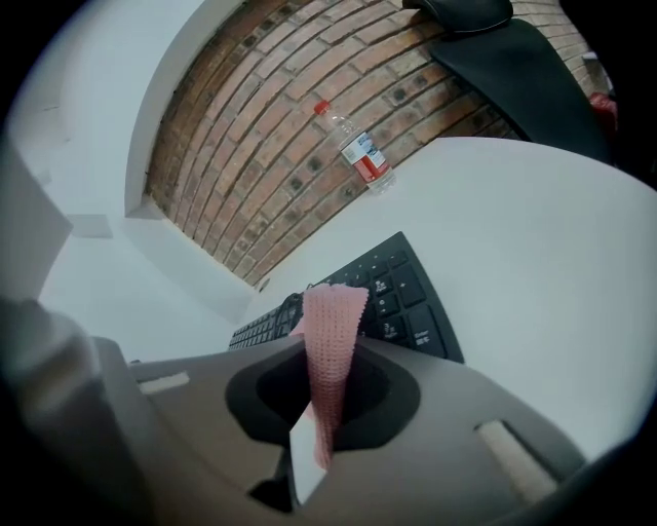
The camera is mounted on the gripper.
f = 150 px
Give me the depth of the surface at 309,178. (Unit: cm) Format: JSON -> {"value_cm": 40.4}
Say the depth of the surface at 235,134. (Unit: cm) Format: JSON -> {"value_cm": 33.3}
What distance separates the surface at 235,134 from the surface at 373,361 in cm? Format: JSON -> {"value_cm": 56.6}
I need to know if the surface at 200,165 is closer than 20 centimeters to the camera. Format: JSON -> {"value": false}
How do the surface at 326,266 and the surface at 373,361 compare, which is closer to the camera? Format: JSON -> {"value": "surface at 373,361"}
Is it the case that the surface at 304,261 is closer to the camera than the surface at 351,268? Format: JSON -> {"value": false}
